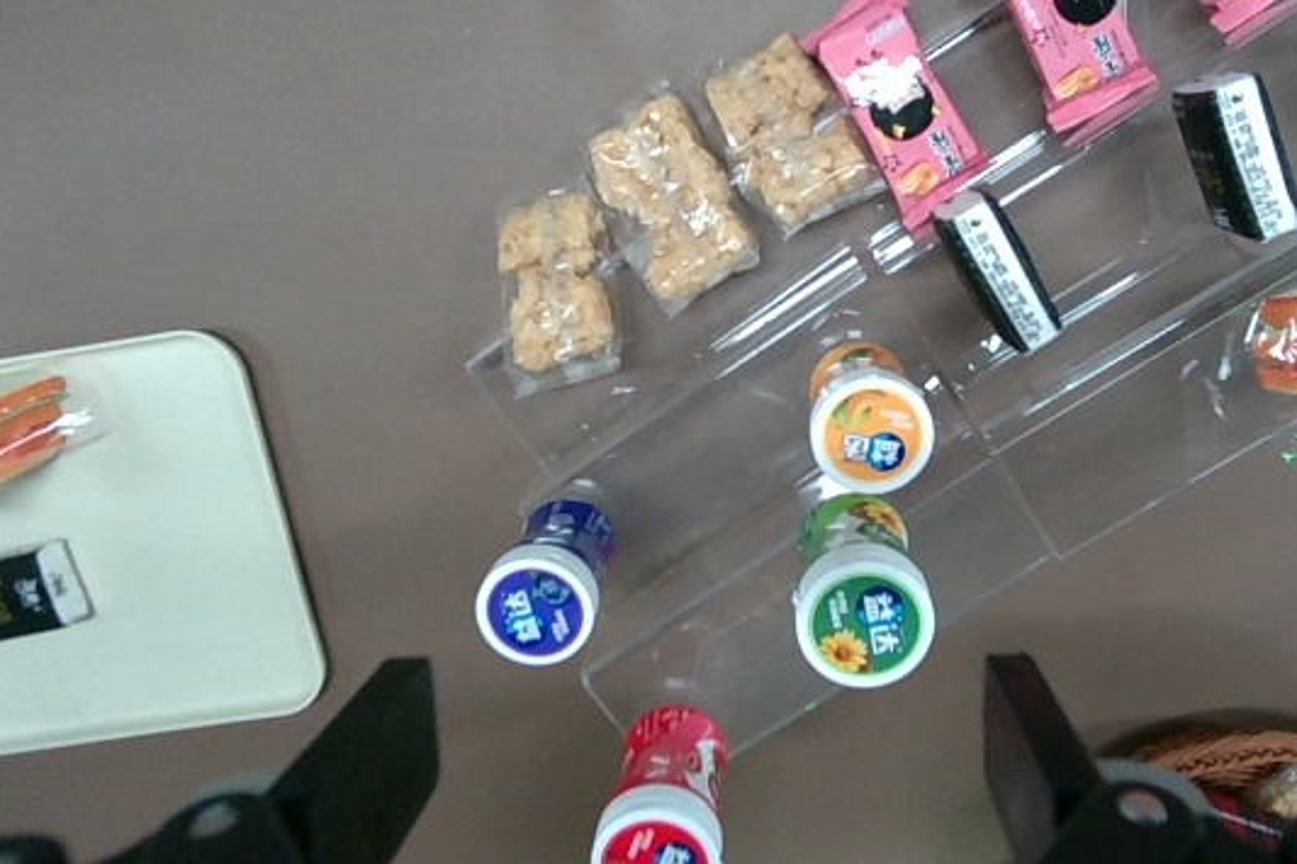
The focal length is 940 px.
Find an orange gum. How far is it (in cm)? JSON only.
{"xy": [869, 422], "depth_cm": 41.8}
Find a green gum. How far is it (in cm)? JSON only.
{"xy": [865, 599], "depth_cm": 36.9}
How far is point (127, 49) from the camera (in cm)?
55.9
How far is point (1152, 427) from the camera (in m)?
0.587
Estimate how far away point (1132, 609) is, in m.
0.613
